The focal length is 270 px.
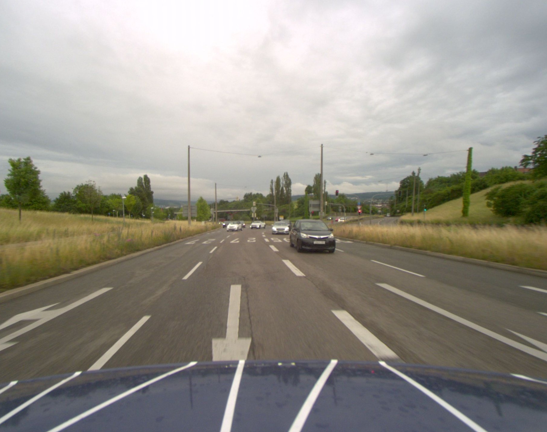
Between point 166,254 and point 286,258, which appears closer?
point 286,258

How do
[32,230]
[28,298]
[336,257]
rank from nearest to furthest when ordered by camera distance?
[28,298]
[336,257]
[32,230]

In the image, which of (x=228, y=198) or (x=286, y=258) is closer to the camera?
(x=286, y=258)

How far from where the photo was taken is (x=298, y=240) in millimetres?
13679

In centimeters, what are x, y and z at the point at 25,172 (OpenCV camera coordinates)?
(-1927, -337, 1906)

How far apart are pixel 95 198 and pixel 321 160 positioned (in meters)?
30.0

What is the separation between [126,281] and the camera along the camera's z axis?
24.0 feet

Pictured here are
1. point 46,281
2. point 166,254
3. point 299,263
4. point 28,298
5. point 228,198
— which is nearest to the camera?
point 28,298

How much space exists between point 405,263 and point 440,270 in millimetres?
1267

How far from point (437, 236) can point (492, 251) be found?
3.61 meters

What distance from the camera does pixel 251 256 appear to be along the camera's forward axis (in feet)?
38.4

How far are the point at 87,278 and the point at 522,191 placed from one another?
145ft

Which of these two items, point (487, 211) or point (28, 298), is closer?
point (28, 298)

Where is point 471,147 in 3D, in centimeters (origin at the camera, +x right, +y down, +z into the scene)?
(2788, -975, 4314)

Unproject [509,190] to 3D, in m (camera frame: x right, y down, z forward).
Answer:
(27.97, -2.96, 36.67)

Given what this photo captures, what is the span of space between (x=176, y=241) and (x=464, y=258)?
55.7 feet

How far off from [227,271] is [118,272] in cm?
376

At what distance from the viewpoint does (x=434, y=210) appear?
6074 centimetres

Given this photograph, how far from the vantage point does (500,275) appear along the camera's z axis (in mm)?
8901

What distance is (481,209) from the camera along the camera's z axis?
4443cm

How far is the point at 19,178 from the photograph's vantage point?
61.1 feet

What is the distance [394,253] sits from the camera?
1391 centimetres

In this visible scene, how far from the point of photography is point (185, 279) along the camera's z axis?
7.57 metres
